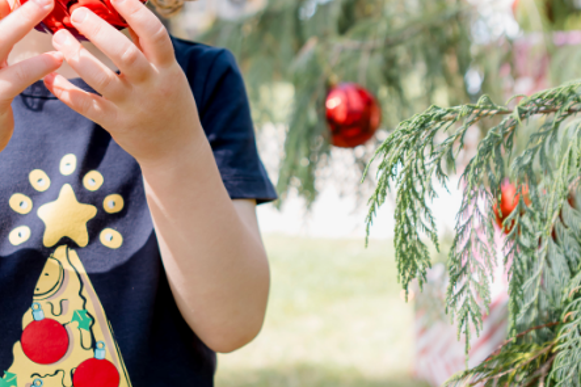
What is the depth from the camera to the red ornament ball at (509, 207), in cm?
96.0
